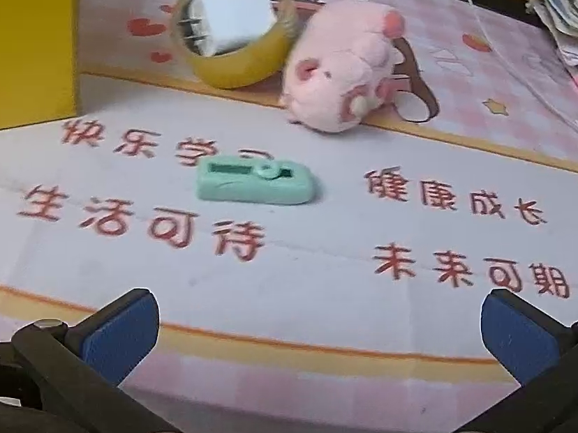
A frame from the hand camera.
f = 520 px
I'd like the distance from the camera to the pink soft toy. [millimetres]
About 334 millimetres.
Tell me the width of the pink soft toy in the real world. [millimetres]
About 74 millimetres.
